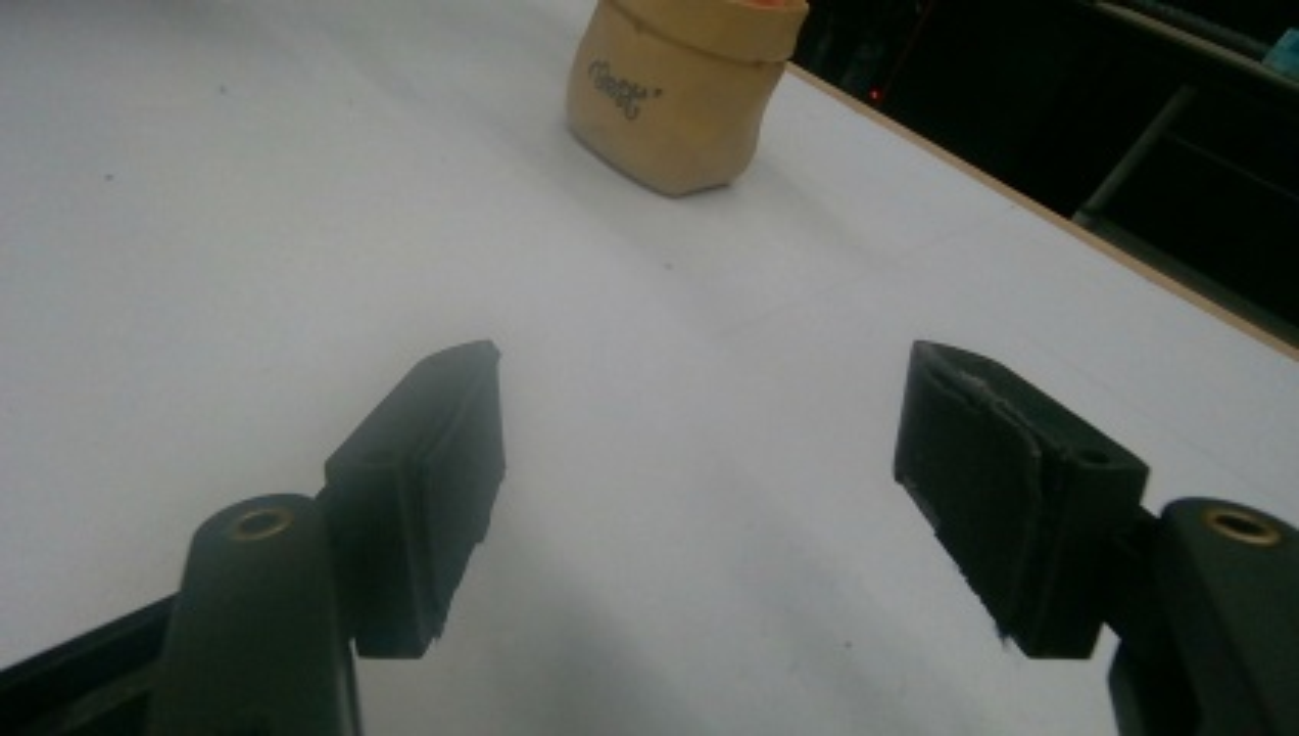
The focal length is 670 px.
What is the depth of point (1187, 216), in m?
1.329
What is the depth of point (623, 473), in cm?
15.9
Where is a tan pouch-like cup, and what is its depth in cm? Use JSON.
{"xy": [678, 65], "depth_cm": 24.1}
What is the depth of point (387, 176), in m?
0.228
